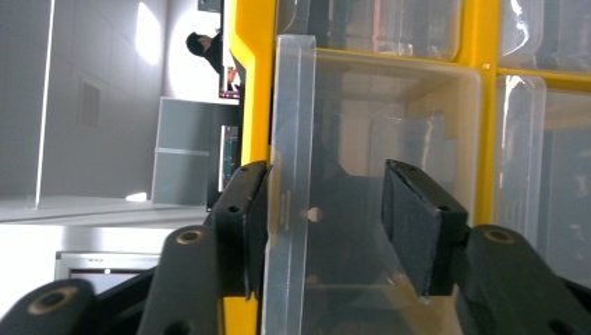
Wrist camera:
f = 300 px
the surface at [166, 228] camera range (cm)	123
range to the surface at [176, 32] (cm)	328
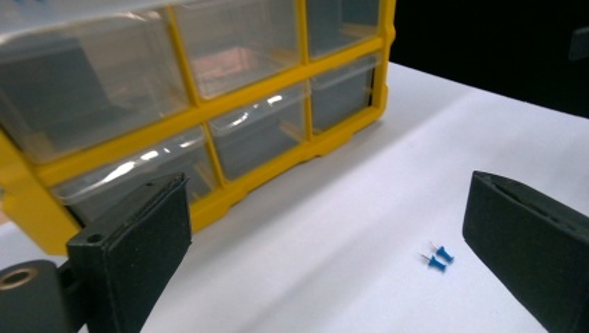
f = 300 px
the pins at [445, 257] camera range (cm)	26
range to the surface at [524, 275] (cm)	7
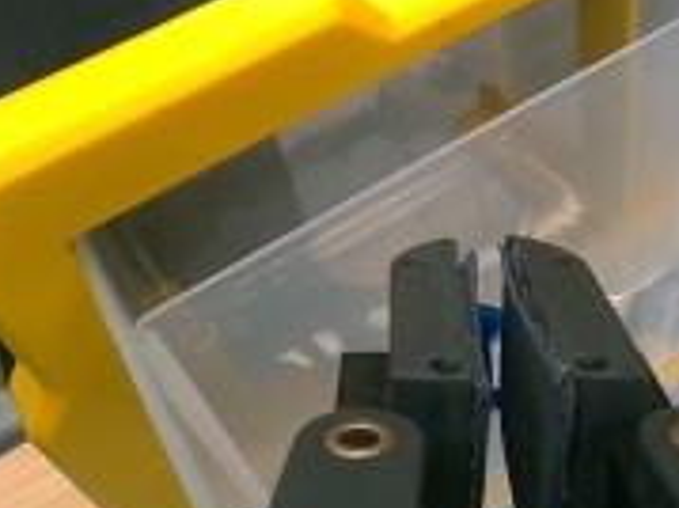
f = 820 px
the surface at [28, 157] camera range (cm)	12
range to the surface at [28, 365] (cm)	14
